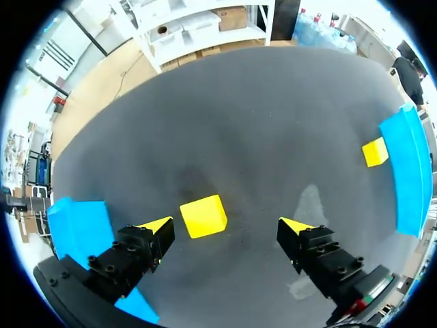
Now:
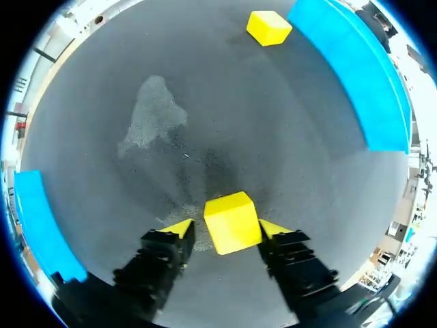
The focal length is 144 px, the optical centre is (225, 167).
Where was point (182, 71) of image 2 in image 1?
[330, 187]
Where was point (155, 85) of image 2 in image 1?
[313, 194]
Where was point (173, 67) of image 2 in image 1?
[325, 181]
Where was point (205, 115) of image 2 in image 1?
[335, 224]
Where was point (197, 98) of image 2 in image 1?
[334, 212]
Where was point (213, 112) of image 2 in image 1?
[339, 222]
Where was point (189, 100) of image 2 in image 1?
[330, 213]
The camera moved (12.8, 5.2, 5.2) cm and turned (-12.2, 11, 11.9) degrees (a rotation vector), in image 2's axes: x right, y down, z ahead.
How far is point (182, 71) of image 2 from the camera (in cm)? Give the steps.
Match in image 1: (330, 187)
Lens distortion: too large to triangulate
Estimated depth ~ 10.0 cm
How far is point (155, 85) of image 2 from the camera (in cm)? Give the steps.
Match in image 1: (313, 194)
Lens distortion: too large to triangulate
Estimated depth ~ 9.8 cm
